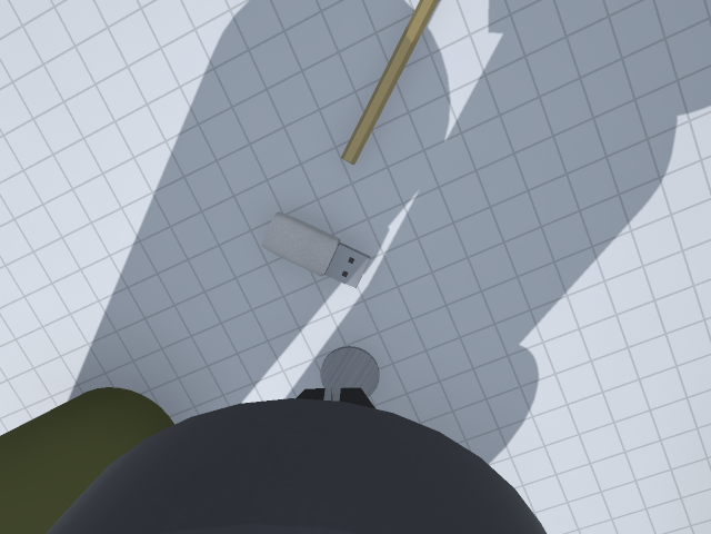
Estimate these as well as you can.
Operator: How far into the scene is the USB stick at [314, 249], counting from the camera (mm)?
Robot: 138 mm
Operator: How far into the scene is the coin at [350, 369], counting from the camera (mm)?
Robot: 154 mm
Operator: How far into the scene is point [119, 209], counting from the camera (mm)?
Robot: 150 mm
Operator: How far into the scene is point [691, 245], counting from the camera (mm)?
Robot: 139 mm
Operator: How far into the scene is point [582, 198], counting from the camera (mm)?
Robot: 138 mm
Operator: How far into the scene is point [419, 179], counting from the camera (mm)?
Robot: 141 mm
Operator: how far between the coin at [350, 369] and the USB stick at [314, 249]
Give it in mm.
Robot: 49 mm
